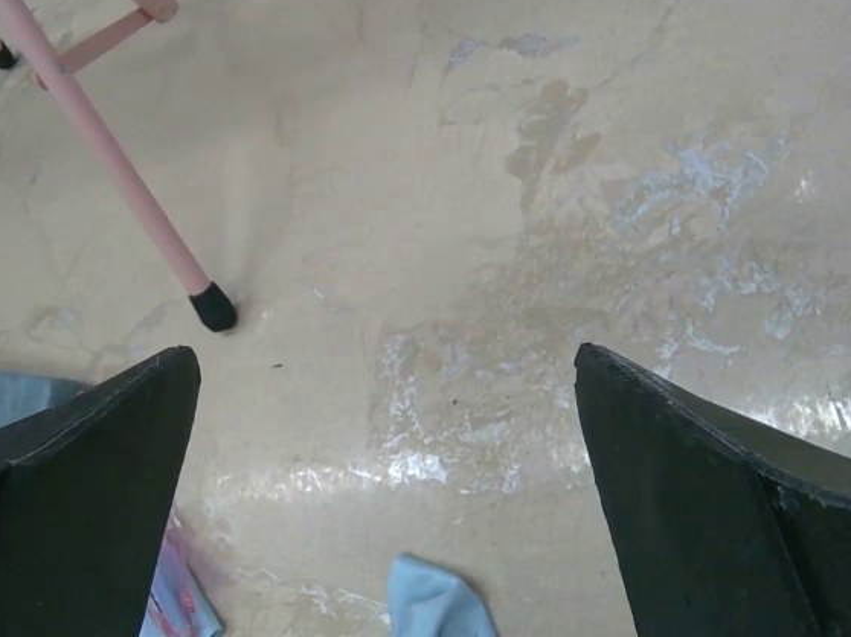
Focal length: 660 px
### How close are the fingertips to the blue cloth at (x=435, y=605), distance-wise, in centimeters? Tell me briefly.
The gap from the gripper tips to the blue cloth at (x=435, y=605) is around 16.8 centimeters.

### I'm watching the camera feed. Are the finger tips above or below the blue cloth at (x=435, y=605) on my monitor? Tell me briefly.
The finger tips appear above the blue cloth at (x=435, y=605) in the photo.

